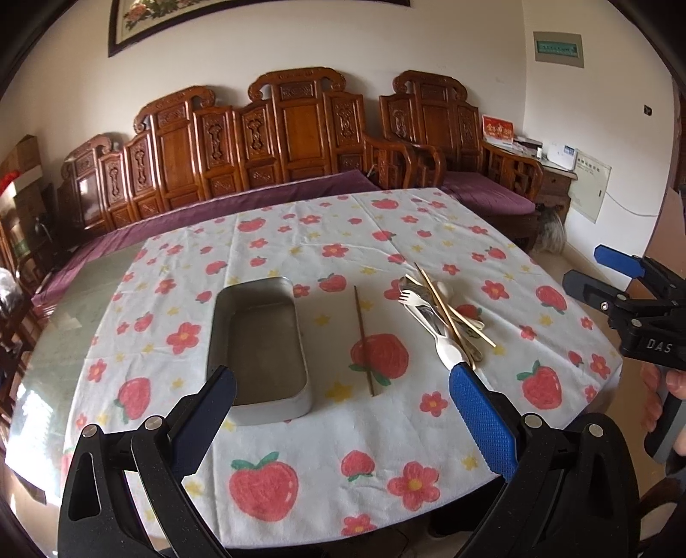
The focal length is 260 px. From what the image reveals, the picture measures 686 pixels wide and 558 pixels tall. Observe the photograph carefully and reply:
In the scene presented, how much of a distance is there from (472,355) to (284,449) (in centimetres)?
27.4

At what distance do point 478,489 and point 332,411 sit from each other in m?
0.199

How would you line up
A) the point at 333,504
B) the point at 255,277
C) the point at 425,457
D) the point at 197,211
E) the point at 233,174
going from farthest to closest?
the point at 233,174
the point at 197,211
the point at 255,277
the point at 425,457
the point at 333,504

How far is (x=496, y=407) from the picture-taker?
0.076 m

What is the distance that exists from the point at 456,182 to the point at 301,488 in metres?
1.394

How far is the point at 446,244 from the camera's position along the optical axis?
0.561 m

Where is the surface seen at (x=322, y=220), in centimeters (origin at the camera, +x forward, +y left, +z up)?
(66.4, 5.3, 18.4)

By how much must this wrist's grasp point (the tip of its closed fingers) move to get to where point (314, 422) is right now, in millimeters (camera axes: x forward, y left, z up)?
(150, 33, -117)

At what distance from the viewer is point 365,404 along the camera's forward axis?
11.67 inches

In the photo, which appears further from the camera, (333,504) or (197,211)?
(197,211)

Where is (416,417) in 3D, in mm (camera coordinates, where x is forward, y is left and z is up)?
(277, -87, -148)

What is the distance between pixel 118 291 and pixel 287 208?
0.537 meters

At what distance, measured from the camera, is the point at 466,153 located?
54.80 inches

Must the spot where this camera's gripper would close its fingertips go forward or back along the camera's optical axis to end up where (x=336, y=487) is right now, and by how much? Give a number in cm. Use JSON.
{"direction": "forward", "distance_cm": 9.0}

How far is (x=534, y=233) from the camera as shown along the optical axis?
3.773ft

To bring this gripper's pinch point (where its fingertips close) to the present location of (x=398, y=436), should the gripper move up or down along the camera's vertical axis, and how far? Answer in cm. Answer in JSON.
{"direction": "down", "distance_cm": 12.8}

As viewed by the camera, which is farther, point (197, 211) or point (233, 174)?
point (233, 174)

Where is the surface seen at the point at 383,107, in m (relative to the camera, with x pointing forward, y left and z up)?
(1.207, -0.233, 1.040)

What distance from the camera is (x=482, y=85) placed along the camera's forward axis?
119.5cm

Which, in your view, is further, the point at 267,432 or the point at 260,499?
the point at 267,432

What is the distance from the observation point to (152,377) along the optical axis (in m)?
0.318

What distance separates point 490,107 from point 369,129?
955mm

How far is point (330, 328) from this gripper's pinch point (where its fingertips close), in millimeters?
262

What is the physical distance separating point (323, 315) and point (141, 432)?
357 millimetres

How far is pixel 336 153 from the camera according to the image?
4.207 feet

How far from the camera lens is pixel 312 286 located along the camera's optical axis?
1.531ft

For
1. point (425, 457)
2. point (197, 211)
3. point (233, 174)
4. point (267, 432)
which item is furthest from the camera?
point (233, 174)
